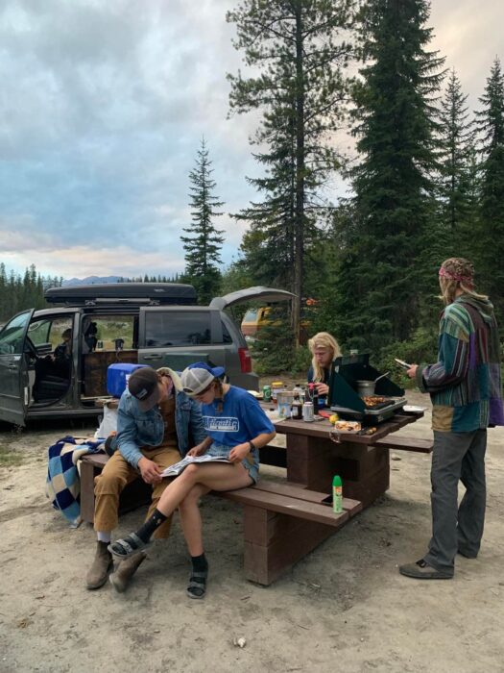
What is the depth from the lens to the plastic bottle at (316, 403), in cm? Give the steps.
Edges: (315, 388), (316, 415)
Actual span across the view: about 22.3 cm
Apparent span = sqrt((316 - 315)^2 + (415 - 388)^2) = 27 px
Focal length: about 490 px
Depth = focal length * actual span / apparent span = 490 * 22.3 / 27 = 404.7 cm
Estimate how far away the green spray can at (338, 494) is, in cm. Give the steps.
Edges: (337, 474), (337, 514)
Actual span across the view: about 21.3 cm
Apparent span = 514 - 474 = 40 px
Depth = focal length * actual span / apparent span = 490 * 21.3 / 40 = 260.9 cm
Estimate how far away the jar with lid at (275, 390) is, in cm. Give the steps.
Edges: (274, 381), (275, 403)
Actual span across the view: about 20.8 cm
Apparent span = sqrt((275 - 274)^2 + (403 - 381)^2) = 22 px
Depth = focal length * actual span / apparent span = 490 * 20.8 / 22 = 463.3 cm
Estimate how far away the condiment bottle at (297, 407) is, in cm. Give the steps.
Edges: (298, 393), (296, 419)
Actual span across the view: about 20.6 cm
Apparent span = sqrt((298 - 296)^2 + (419 - 393)^2) = 26 px
Depth = focal length * actual span / apparent span = 490 * 20.6 / 26 = 388.2 cm
